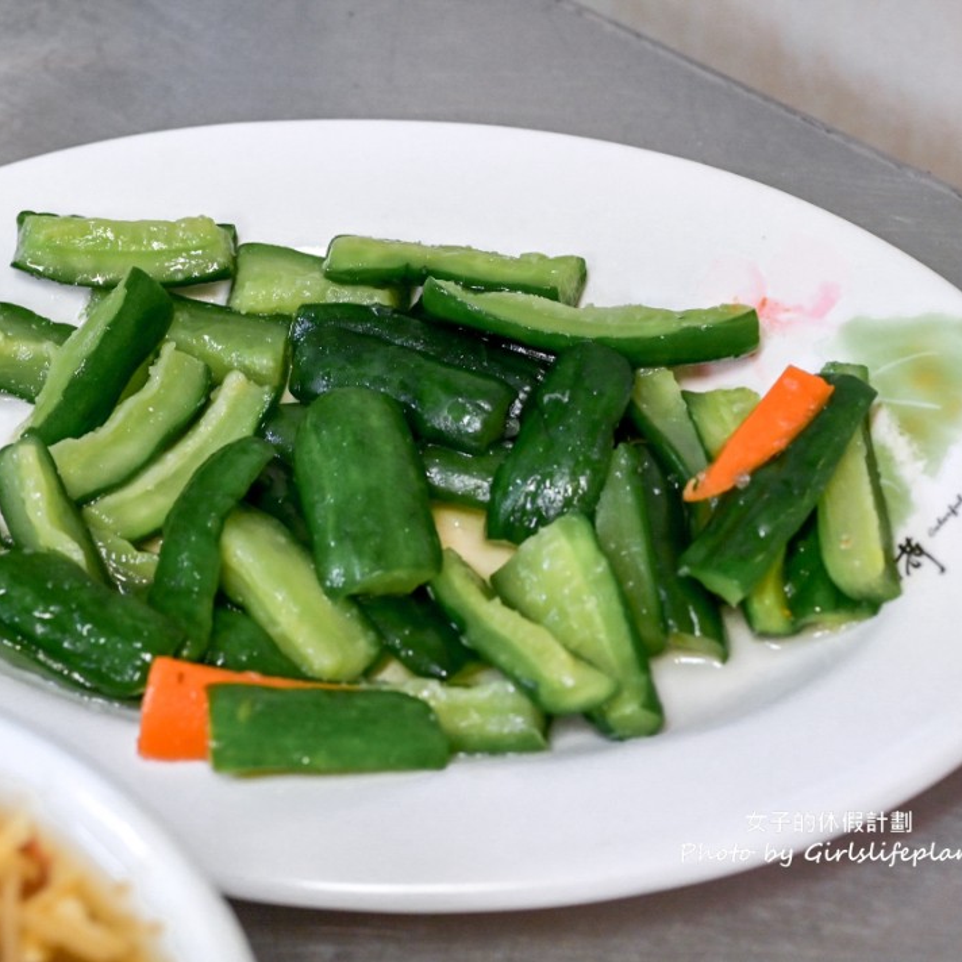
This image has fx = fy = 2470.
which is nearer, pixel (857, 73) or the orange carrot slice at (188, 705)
orange carrot slice at (188, 705)
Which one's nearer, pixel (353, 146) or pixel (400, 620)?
pixel (400, 620)
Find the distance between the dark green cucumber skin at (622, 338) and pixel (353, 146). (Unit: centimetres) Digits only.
9.1
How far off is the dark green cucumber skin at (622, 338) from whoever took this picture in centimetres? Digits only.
46.8
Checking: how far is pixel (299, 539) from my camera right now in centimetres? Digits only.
44.7
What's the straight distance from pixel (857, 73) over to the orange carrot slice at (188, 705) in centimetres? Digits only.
32.4
